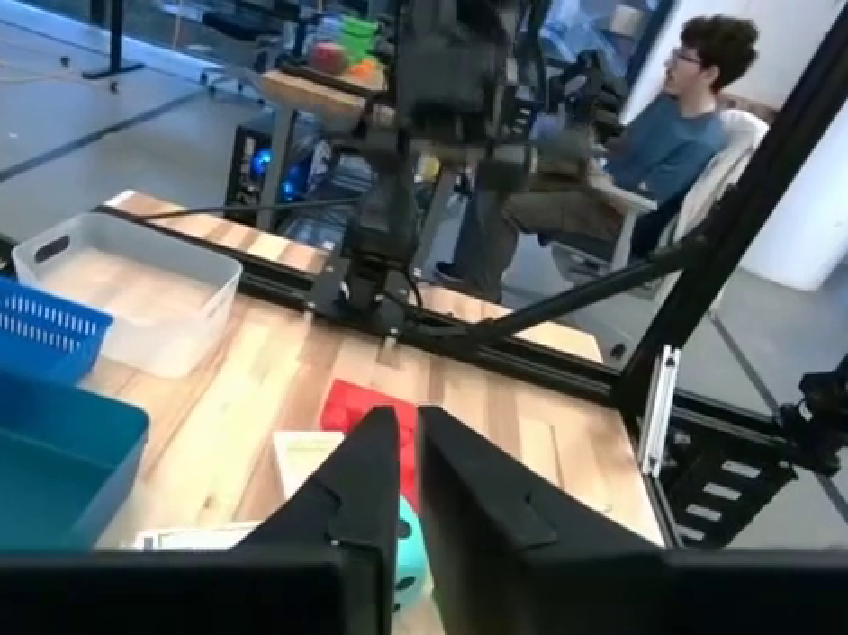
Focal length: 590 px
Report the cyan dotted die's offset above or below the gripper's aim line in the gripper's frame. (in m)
Down by 0.232m.
